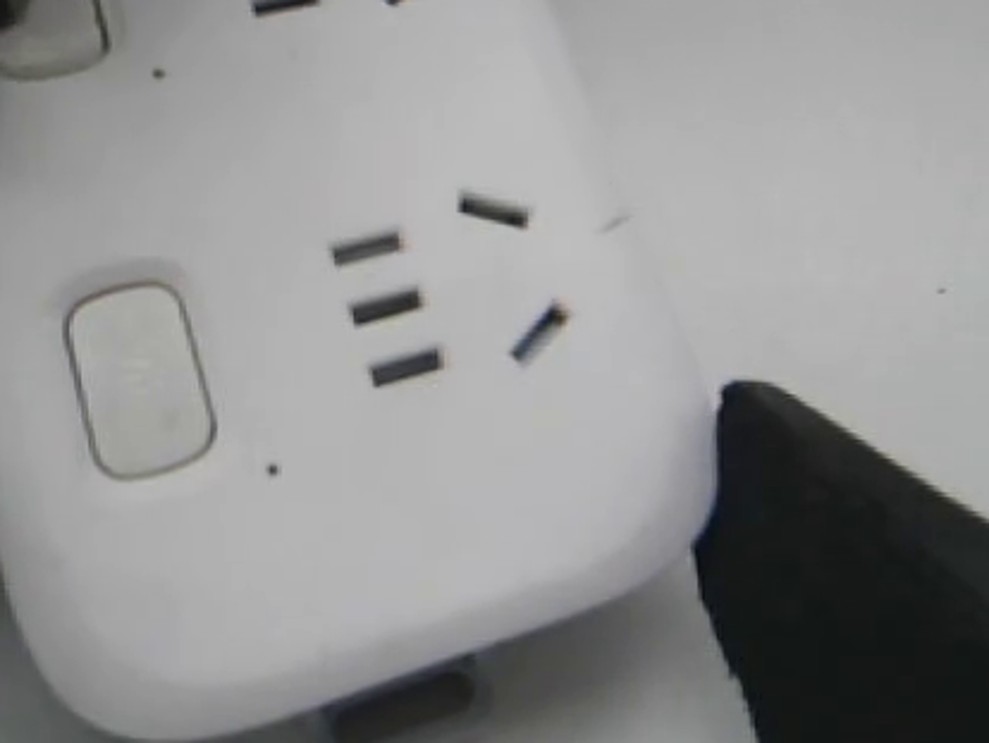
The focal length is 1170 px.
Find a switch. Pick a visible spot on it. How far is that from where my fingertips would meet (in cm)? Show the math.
Where the fingertips would meet: at (353, 516), depth ~ 12.0 cm
Switch: at (132, 340), depth ~ 10.2 cm
Ahead = object depth - fingertip depth = 10.2 - 12.0 = -1.8 cm
Right of the fingertips ~ -1.9 cm
Down from the fingertips ~ -2.0 cm
Total distance = sqrt(ahead**2 + right**2 + down**2) = sqrt((-1.8)**2 + (-1.9)**2 + (-2.0)**2) = 3.3 cm
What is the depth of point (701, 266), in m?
0.151
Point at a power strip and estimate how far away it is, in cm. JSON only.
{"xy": [338, 409], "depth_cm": 10.1}
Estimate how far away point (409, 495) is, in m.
0.099
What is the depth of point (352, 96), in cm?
11.2
